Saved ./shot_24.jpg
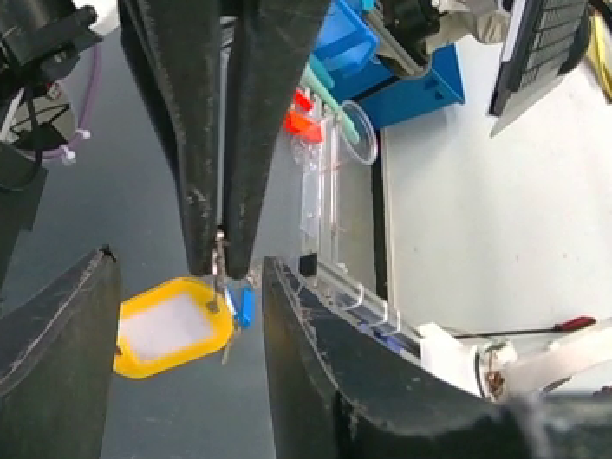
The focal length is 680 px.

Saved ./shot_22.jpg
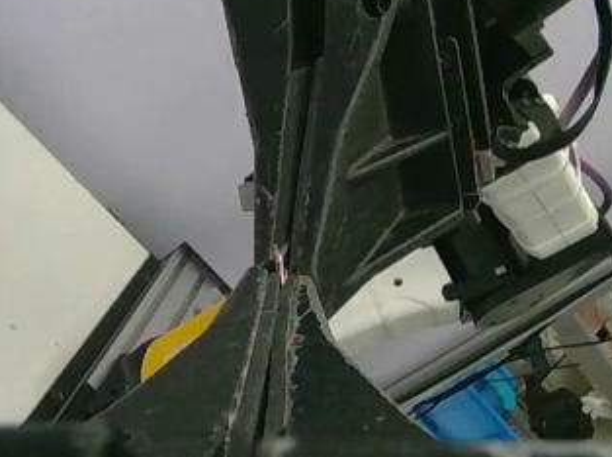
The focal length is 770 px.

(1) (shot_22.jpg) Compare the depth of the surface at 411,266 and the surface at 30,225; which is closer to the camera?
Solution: The surface at 411,266 is closer to the camera.
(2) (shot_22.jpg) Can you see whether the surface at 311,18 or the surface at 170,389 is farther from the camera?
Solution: the surface at 311,18
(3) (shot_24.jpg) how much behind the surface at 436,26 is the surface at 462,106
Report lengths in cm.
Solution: I'd say 140 cm.
